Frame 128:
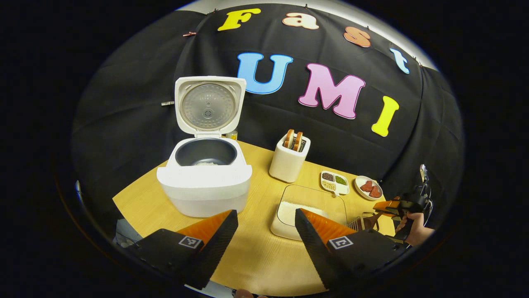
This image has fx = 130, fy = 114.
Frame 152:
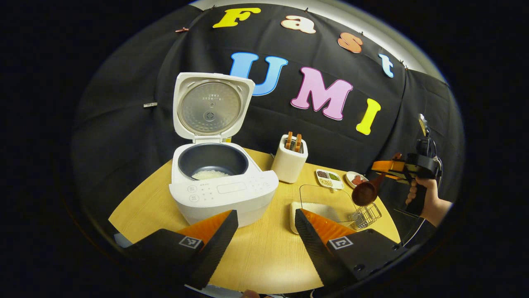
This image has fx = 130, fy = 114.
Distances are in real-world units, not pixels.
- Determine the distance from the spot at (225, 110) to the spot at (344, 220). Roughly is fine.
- 64 cm.
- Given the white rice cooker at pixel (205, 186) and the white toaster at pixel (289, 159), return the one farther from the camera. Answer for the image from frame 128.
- The white toaster.
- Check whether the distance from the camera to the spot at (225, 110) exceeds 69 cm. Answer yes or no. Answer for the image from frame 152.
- No.
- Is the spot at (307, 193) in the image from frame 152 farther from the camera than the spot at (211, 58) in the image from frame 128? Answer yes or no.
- No.
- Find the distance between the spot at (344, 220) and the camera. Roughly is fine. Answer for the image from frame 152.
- 39 cm.
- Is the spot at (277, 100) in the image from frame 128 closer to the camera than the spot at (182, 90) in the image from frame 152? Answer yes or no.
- No.
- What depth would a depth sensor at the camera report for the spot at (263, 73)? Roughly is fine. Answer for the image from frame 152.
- 62 cm.
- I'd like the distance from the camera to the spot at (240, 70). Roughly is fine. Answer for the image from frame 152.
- 61 cm.
